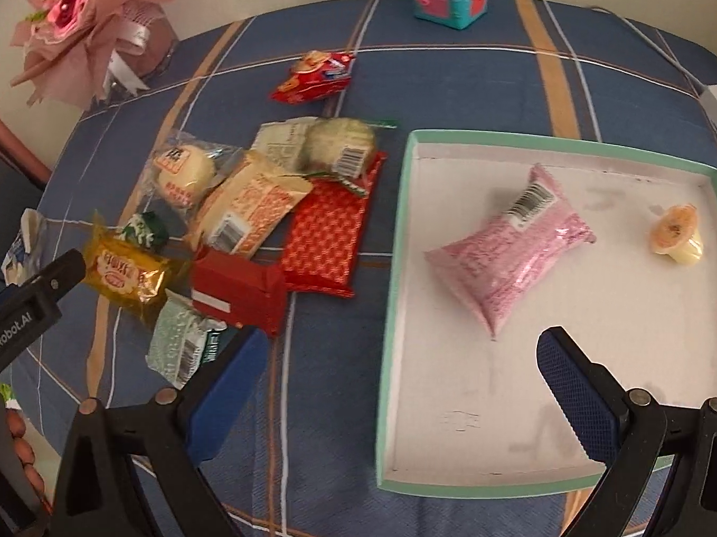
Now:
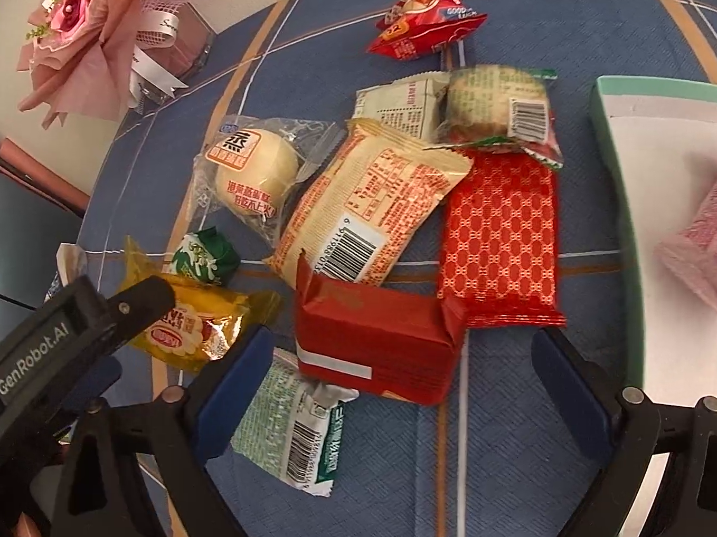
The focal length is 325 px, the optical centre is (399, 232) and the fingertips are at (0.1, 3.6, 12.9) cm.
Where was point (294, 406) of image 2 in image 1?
[186, 329]
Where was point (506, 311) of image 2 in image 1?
[316, 283]
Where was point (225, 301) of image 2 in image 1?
[154, 261]
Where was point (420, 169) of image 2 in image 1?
[275, 188]
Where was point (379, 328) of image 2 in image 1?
[231, 277]
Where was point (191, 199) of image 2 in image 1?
[140, 189]
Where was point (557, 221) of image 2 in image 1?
[362, 230]
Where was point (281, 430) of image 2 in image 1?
[177, 346]
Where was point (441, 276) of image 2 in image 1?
[282, 257]
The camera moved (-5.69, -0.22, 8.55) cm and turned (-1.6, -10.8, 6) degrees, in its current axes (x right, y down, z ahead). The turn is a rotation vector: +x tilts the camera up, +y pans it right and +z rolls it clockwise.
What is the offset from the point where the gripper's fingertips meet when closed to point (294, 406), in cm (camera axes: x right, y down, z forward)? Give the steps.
Match in image 1: (186, 329)
Lens distortion: too large to triangulate
Depth by eye ≈ 12.3 cm
Right of the camera ≈ -4.6 cm
Down from the camera ≈ 7.7 cm
From the fingertips = (right, down, depth) - fingertips = (-4.6, 7.7, 12.3) - (0.1, 3.6, 12.9) = (-4.7, 4.1, -0.6) cm
Between the fingers? no
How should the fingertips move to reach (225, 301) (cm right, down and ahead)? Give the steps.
Match in image 1: (154, 261)
Lens distortion: too large to triangulate
Depth by eye ≈ 15.4 cm
Right of the camera ≈ -9.4 cm
Down from the camera ≈ 3.7 cm
From the fingertips = (right, down, depth) - fingertips = (-9.4, 3.7, 15.4) - (0.1, 3.6, 12.9) = (-9.5, 0.1, 2.5) cm
Between the fingers? no
